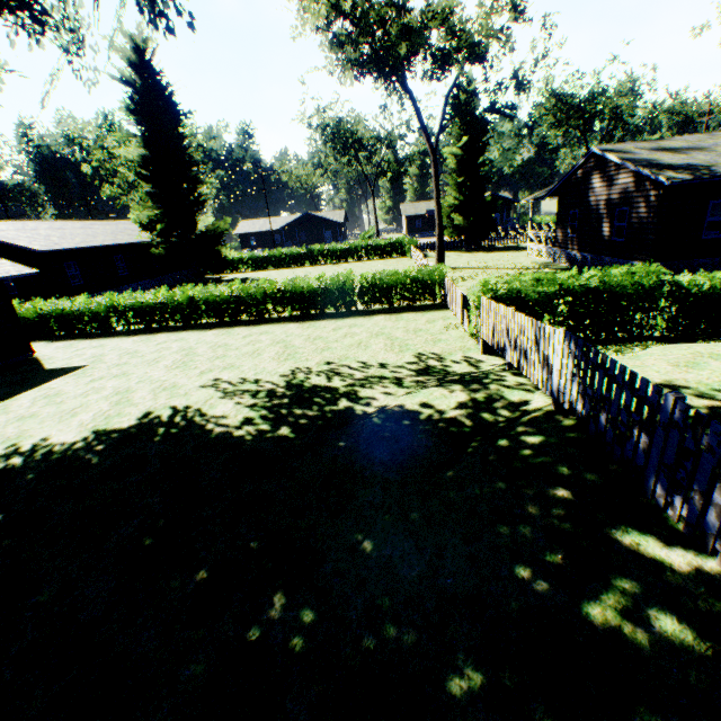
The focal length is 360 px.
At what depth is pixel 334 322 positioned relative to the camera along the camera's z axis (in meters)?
16.6

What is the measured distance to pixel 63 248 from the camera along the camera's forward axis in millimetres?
23781

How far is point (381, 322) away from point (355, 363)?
472 centimetres

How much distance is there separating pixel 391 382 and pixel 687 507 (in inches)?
273

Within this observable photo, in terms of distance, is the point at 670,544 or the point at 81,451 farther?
the point at 81,451

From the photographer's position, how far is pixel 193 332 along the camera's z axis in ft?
57.4

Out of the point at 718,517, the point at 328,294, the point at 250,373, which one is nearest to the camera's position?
the point at 718,517

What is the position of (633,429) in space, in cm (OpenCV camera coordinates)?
(316, 80, 418)

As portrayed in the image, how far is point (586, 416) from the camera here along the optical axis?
520cm

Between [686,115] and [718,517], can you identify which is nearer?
[718,517]

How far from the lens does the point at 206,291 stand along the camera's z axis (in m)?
18.4

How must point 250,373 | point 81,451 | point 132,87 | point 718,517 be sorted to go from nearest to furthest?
point 718,517, point 81,451, point 250,373, point 132,87

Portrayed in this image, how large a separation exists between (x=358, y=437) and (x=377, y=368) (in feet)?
14.1

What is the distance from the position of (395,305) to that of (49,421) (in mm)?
14264

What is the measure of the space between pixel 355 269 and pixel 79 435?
28341 millimetres

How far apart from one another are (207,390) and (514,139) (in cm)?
9038

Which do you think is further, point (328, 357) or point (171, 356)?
point (171, 356)

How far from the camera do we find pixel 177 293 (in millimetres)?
19047

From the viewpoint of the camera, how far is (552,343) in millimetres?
6129

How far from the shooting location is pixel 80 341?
18047 mm

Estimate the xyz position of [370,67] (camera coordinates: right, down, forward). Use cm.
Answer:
(64, -1949, 2394)

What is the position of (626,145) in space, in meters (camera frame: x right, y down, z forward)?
(14.02, -11.29, 18.97)

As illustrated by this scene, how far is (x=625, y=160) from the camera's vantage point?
17109mm
